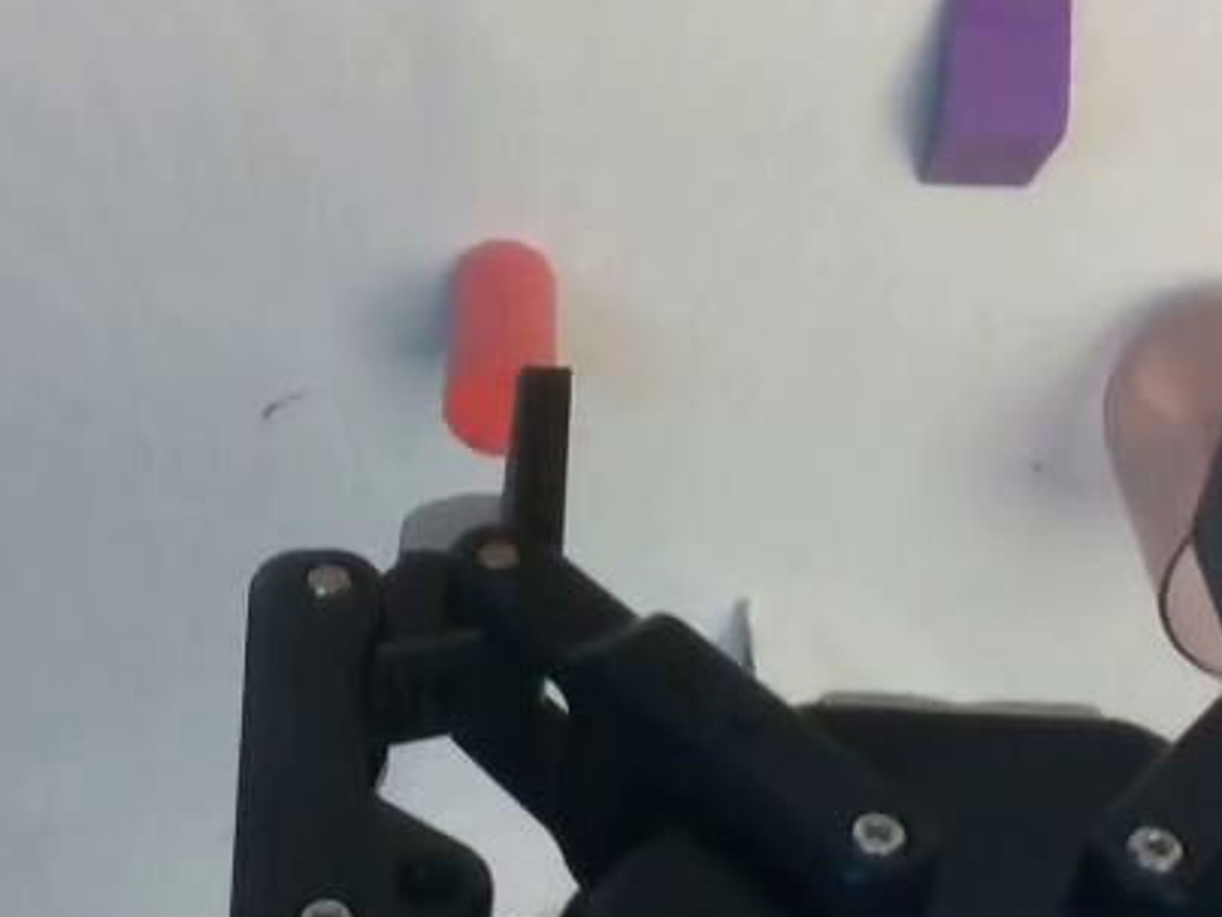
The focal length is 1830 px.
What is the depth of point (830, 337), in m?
0.517
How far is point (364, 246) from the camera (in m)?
0.499
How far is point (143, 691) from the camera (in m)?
0.608
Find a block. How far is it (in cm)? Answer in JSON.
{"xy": [1011, 7], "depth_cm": 44.5}
